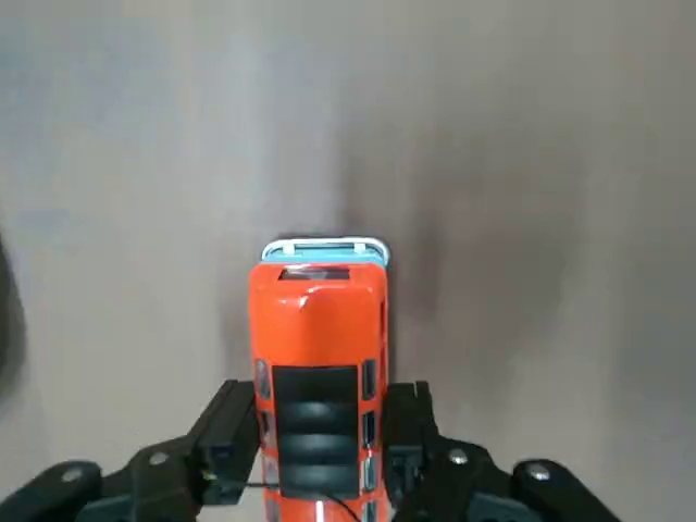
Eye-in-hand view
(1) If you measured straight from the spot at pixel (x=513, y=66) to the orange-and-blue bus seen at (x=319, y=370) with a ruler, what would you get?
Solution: 5.3 in
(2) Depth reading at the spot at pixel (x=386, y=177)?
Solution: 6.8 in
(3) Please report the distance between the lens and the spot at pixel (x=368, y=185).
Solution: 6.8 in
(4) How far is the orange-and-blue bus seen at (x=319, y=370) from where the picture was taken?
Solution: 5.0 in
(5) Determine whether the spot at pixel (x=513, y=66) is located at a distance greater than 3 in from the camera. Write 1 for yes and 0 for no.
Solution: 1
